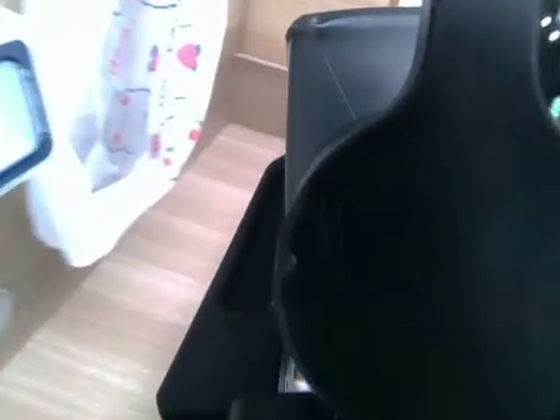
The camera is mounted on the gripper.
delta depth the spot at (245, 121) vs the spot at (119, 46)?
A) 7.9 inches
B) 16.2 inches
B
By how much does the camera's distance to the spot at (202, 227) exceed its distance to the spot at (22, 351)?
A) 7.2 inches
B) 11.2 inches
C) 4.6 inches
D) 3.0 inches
A
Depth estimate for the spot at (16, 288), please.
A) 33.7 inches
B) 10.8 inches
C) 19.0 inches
C
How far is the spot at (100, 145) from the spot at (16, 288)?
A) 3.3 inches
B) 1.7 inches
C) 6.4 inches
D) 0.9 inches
C
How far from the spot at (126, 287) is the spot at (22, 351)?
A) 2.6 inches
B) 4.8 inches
B
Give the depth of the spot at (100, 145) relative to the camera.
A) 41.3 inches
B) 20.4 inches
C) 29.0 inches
B
